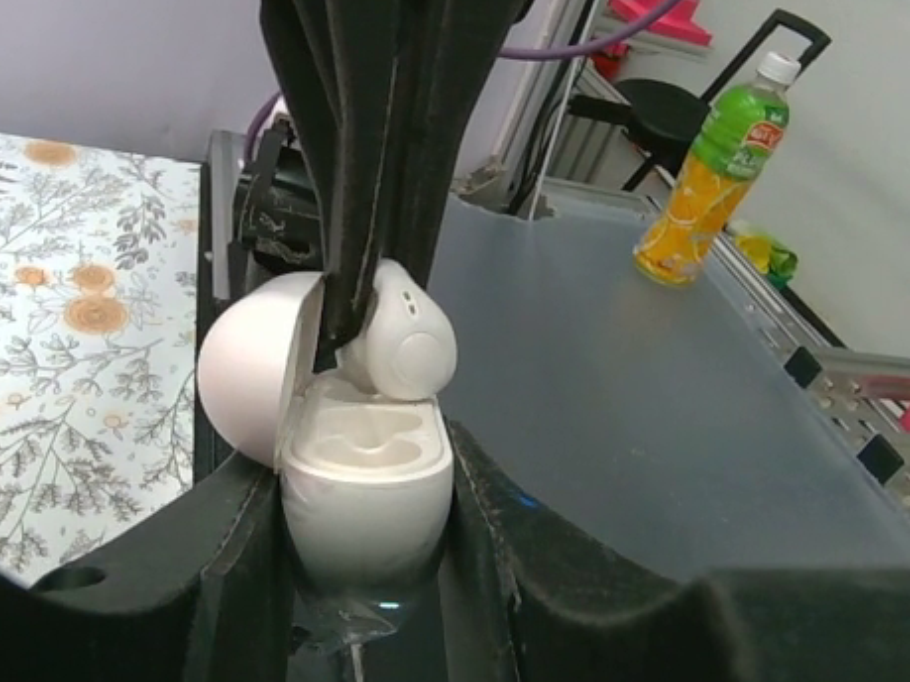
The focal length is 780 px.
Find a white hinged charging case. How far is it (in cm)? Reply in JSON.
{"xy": [361, 458], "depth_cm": 10.3}
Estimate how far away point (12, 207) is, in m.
0.573
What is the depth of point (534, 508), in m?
0.097
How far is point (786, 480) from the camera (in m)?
0.561
